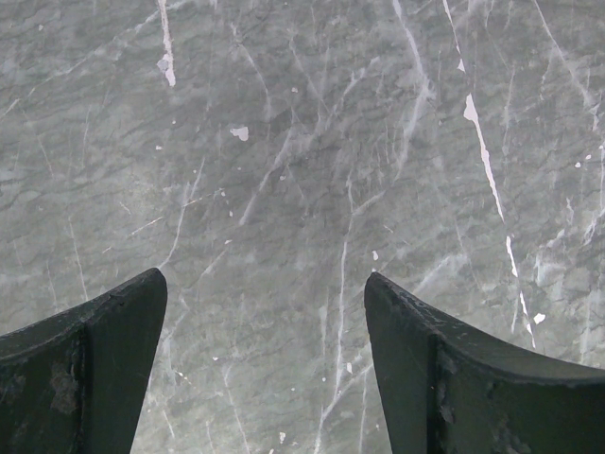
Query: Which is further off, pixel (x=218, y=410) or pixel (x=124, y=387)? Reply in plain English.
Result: Looks like pixel (x=218, y=410).
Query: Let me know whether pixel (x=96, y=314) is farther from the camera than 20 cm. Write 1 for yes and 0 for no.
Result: 0
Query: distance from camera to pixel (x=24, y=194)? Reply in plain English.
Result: Approximately 29.2 cm.
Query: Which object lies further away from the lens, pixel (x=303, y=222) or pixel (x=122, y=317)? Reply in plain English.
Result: Pixel (x=303, y=222) is farther.
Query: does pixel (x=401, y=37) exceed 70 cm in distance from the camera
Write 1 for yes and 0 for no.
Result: 0
